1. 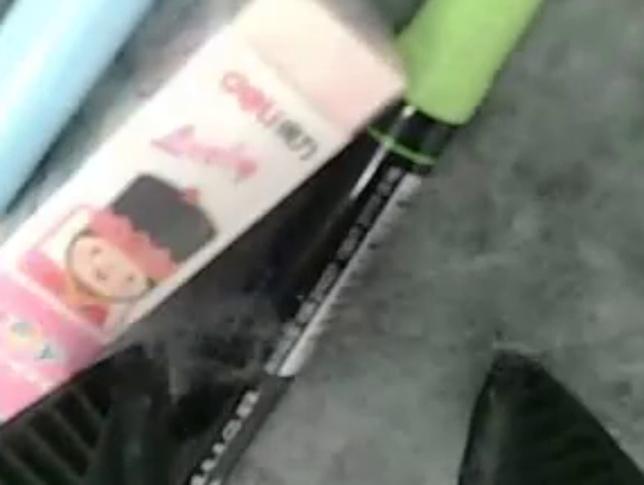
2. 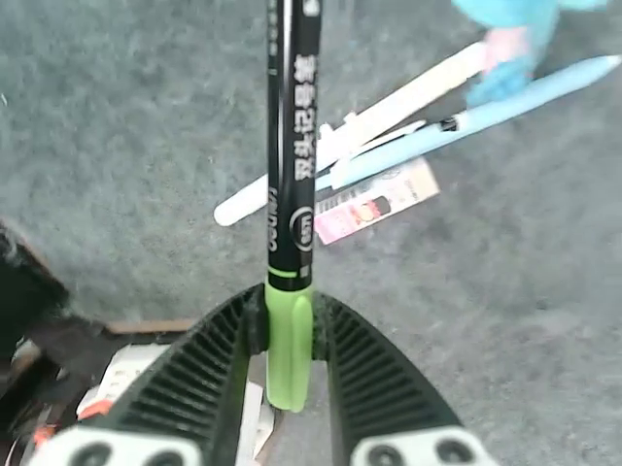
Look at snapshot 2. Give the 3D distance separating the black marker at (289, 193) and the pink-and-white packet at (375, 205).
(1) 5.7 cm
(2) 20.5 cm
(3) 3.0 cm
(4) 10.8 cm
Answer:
4
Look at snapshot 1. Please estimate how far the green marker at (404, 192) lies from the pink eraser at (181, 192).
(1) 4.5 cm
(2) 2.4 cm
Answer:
2
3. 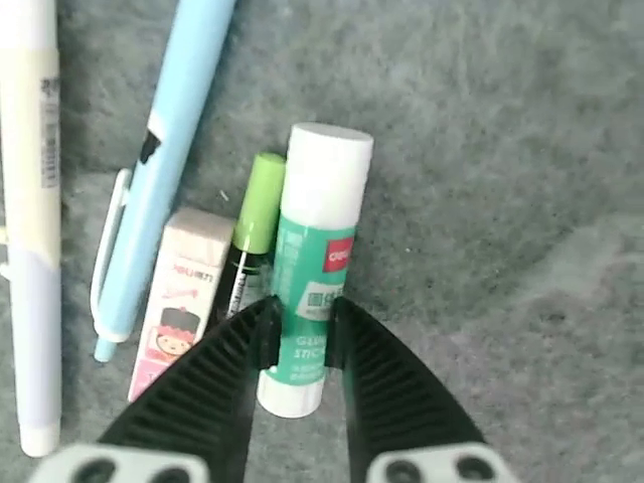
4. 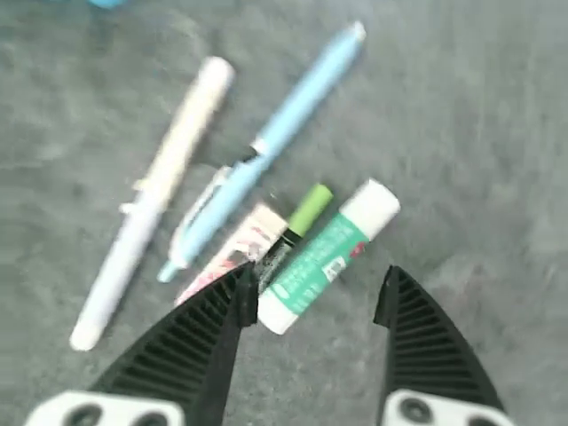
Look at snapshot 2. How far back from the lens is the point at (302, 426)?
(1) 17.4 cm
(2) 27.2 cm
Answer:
2
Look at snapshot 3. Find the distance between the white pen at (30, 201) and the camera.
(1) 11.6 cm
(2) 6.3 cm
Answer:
1
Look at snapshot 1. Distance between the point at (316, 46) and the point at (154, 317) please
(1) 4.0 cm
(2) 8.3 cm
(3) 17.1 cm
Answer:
1
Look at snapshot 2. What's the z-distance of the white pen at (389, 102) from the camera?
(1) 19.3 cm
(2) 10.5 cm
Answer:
1
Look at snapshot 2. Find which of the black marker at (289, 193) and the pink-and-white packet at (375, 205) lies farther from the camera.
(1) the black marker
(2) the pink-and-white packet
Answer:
2
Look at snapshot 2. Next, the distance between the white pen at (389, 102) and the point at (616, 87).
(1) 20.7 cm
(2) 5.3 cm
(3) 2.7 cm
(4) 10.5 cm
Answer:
4
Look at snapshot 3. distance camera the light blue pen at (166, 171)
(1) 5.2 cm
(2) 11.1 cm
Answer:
2
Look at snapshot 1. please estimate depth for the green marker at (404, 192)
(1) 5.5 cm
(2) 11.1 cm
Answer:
2
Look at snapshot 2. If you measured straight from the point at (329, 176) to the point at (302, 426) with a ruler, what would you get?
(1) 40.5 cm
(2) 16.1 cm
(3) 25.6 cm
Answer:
2
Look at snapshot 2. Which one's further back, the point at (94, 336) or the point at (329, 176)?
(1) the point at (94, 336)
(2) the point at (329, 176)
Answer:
1
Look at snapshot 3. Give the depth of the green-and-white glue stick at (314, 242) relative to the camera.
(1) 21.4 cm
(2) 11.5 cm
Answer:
2
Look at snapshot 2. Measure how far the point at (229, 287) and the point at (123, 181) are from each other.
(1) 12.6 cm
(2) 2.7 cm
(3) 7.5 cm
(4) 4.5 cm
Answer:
3
